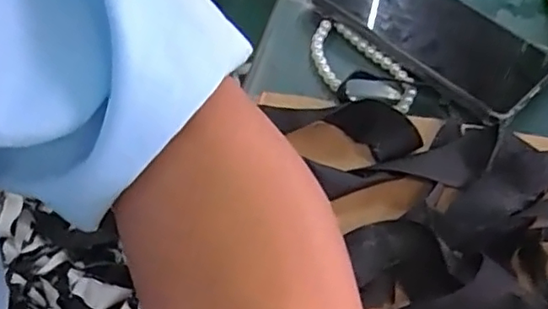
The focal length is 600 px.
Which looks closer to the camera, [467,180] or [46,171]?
[46,171]

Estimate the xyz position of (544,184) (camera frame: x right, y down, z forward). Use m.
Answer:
(0.146, 0.016, 0.318)

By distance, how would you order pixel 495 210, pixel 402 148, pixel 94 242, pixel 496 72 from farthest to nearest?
pixel 94 242, pixel 496 72, pixel 402 148, pixel 495 210

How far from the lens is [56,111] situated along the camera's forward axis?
177 millimetres

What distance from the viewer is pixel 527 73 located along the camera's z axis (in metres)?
0.392

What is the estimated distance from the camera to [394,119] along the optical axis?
1.097 ft

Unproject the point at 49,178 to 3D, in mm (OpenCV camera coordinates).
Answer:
(-75, 9, 205)

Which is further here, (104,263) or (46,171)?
(104,263)

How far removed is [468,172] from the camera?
0.328m

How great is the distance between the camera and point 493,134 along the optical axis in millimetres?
336

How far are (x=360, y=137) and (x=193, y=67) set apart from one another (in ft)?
0.543

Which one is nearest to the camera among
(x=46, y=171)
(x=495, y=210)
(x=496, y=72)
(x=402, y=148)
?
(x=46, y=171)

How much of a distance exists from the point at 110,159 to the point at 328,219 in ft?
0.238

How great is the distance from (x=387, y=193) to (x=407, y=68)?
10.5 centimetres

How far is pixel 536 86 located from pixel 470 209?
12.8 centimetres

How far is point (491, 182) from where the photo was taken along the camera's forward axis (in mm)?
320

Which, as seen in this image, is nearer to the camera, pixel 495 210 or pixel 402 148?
pixel 495 210

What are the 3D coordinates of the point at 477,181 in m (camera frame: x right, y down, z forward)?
(0.111, 0.015, 0.323)

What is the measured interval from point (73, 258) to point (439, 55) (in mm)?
877

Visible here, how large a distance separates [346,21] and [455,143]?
0.425 feet

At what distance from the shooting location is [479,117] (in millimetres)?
370

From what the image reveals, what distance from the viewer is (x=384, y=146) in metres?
0.334

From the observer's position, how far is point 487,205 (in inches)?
12.00
